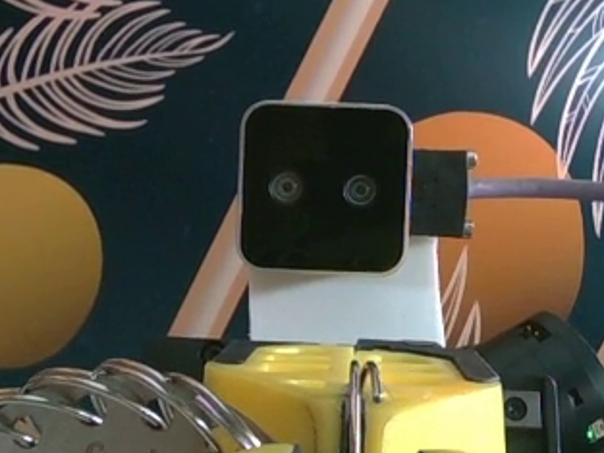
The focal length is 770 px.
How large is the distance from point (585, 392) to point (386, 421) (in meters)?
0.17

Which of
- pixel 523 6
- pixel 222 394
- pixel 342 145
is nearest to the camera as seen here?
pixel 222 394

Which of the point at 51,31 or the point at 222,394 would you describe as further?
the point at 51,31

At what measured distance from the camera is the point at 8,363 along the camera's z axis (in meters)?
0.67

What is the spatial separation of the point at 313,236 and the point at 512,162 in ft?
1.62

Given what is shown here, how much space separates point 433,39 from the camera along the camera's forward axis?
25.13 inches

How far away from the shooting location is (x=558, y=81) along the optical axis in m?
0.64

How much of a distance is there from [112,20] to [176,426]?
1.877ft

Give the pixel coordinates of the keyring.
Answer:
[356, 440]

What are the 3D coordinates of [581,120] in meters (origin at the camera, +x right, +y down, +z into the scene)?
(0.243, -0.092, 0.646)

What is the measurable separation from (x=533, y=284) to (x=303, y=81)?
26.7cm

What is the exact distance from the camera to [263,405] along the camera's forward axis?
118 mm

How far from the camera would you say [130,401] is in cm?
12.2

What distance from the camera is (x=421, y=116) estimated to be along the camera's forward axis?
0.65 metres

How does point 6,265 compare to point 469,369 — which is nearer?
point 469,369

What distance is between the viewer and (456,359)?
15.3 centimetres

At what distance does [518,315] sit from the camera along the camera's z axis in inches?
26.25

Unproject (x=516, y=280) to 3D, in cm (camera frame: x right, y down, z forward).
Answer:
(18.9, 4.7, 66.3)
